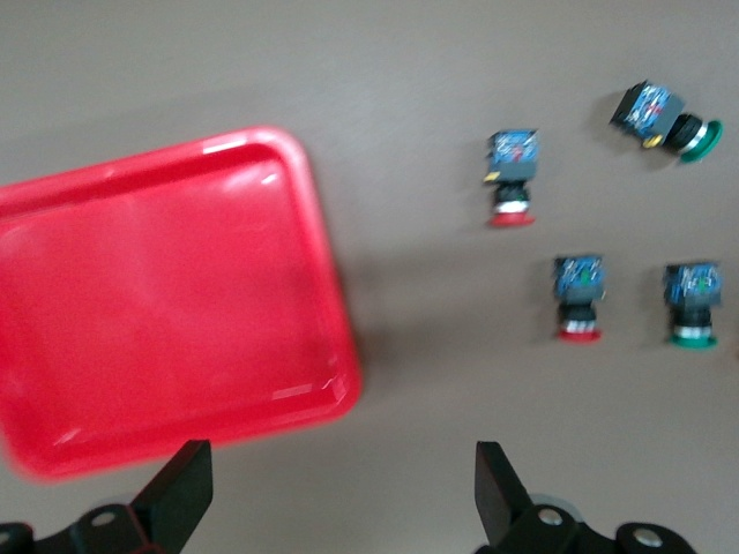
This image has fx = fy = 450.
Query: closer one? the point at (386, 334) / the point at (139, 174)
Reply in plain English.
Result: Between the point at (386, 334) and the point at (139, 174), the one closer to the camera is the point at (139, 174).
Query: need distance the point at (386, 334) to the point at (54, 496)
Reply in plain English.
Result: From the point at (386, 334) to the point at (54, 496) it is 37.2 centimeters.
Query: The point at (54, 496) — depth? Reply in plain English.
Result: The z-distance from the camera to the point at (54, 496) is 44.5 centimeters.
Query: Find the distance between the point at (498, 402) and the camera. Reply in plain English.
Result: The point at (498, 402) sits 43.8 centimeters from the camera.
Query: Report the depth value at the point at (400, 216). Reply in plain English.
Result: Measured from the camera, the point at (400, 216) is 40.2 centimeters away.
Query: What's the distance to the point at (435, 421) from the camera position? Reply in plain English.
Result: Measured from the camera, the point at (435, 421) is 44.0 centimeters away.
Query: Can you tell how far the point at (356, 532) is from the camera? Reply in plain English.
Result: The depth of the point at (356, 532) is 46.2 centimeters.
